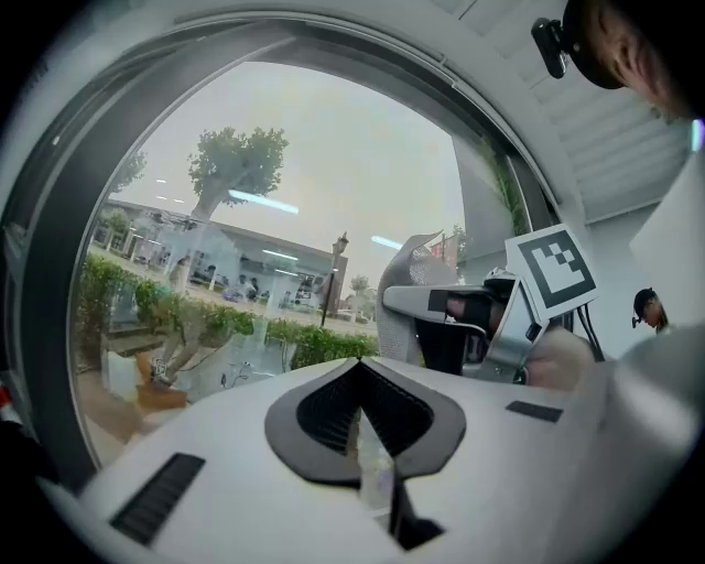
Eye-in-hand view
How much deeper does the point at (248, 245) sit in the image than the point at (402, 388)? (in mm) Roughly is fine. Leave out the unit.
396

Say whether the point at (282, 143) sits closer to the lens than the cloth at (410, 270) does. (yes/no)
No

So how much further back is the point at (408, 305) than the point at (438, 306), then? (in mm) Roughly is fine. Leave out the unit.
22

